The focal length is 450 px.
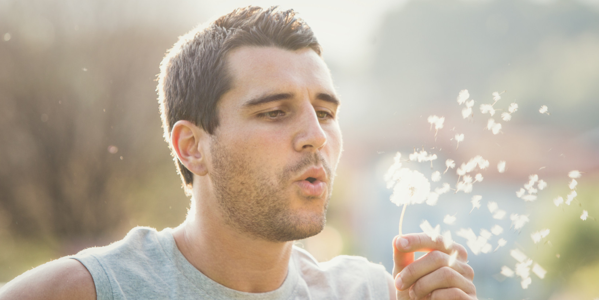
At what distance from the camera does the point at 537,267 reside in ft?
7.09

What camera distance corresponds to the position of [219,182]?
2304 millimetres

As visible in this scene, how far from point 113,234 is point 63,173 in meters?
2.37

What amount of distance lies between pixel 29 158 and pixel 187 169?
527 inches

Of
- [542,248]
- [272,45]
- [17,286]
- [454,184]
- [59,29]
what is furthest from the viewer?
[454,184]

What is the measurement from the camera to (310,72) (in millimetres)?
2409

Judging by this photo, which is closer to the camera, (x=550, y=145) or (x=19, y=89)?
(x=550, y=145)

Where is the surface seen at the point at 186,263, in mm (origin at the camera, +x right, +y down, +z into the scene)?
(-557, 562, 2214)

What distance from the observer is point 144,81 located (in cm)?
1368

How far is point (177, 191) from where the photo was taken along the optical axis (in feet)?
46.1

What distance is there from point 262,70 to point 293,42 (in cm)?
29

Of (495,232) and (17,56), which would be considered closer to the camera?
(495,232)

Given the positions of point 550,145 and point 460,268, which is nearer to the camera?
point 460,268

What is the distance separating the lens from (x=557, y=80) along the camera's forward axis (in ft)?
37.9

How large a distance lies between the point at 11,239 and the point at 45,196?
76.4 inches

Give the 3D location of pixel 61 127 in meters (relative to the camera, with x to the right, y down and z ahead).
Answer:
(-7.05, -0.67, 13.37)

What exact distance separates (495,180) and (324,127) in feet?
38.0

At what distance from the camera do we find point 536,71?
433 inches

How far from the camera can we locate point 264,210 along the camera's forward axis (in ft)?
7.08

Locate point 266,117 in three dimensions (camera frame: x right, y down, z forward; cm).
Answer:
(-16, -16, 224)

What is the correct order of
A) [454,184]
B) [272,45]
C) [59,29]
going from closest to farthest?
1. [272,45]
2. [59,29]
3. [454,184]

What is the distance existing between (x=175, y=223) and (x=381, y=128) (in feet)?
25.0

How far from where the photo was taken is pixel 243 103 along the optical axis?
2.26m
